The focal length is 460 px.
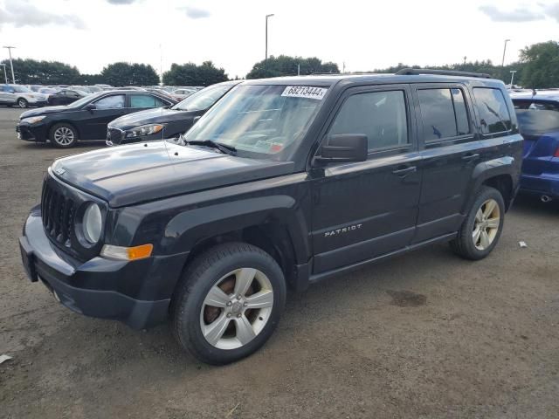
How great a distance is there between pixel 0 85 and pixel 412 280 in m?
36.7

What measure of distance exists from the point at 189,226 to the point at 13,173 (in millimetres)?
7635

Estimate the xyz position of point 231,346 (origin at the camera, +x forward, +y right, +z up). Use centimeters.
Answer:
(301, -31, -89)

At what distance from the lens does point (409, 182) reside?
380 centimetres

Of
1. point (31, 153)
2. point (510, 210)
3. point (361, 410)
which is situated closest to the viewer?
point (361, 410)

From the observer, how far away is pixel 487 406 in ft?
8.75

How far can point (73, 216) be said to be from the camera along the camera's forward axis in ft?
9.18

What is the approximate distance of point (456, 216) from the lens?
442 centimetres

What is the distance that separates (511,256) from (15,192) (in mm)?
7027

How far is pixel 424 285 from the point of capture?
430 cm

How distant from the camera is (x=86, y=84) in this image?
255 feet

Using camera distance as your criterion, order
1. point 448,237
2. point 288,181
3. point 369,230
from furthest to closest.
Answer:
1. point 448,237
2. point 369,230
3. point 288,181

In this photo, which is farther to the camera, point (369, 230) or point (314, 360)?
point (369, 230)

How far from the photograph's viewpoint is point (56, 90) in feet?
115

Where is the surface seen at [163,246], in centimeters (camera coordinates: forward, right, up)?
(259, -65, -21)

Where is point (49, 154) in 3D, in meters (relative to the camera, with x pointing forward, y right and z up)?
(11.02, -5.48, 1.30)

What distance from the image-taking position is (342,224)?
3436 mm

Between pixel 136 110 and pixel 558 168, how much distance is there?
32.3 feet

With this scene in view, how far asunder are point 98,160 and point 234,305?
1.44 m

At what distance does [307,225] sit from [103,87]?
39013mm

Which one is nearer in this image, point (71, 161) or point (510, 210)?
point (71, 161)

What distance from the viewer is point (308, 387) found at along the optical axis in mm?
2807
